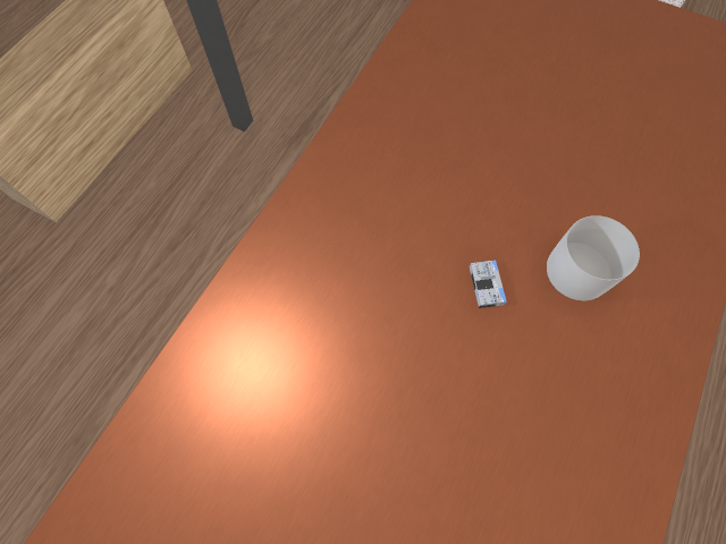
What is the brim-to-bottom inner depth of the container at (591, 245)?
98 millimetres
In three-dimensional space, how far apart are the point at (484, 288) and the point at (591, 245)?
236 millimetres
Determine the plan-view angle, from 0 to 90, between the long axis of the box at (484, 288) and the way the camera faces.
7 degrees
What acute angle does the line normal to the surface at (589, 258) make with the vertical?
0 degrees
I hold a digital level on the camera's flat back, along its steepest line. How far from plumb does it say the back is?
67 degrees
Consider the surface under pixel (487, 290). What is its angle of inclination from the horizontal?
0 degrees
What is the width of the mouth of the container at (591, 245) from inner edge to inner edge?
120 millimetres
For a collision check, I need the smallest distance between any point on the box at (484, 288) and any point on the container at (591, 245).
96 millimetres
